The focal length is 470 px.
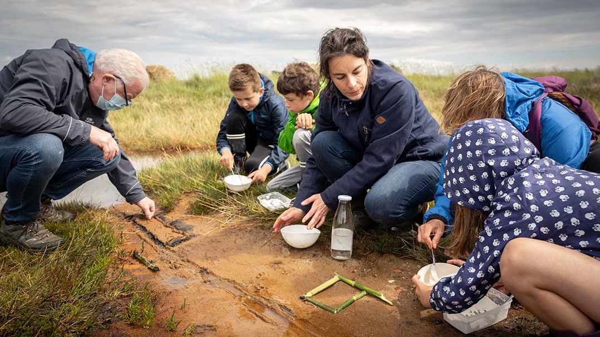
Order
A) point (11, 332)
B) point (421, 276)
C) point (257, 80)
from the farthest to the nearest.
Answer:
point (257, 80) → point (421, 276) → point (11, 332)

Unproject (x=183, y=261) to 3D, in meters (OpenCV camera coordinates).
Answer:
(-0.81, 0.65, 3.31)

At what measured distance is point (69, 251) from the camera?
3.14 meters

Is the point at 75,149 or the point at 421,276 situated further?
the point at 75,149

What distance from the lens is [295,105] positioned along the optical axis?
4.18 meters

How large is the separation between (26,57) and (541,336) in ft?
11.7

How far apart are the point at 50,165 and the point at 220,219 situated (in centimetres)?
139

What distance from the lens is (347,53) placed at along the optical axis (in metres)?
3.03

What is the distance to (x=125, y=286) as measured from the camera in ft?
8.95

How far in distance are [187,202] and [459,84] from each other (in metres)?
2.88

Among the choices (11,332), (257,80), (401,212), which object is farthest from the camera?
(257,80)

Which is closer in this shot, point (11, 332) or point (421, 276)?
point (11, 332)

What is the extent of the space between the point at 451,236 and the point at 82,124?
250 centimetres

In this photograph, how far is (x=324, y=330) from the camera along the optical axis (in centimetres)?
245

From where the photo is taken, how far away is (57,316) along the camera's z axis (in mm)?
2262

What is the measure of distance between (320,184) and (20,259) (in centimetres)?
209

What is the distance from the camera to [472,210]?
7.41ft

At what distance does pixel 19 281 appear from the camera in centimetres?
266

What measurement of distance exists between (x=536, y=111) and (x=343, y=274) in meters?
1.50

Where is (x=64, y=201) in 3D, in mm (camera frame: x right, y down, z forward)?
(-2160, 298, 4328)

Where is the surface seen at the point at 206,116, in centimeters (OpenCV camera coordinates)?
(-181, -100, 911)

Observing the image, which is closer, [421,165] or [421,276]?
[421,276]

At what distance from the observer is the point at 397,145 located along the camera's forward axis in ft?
10.4
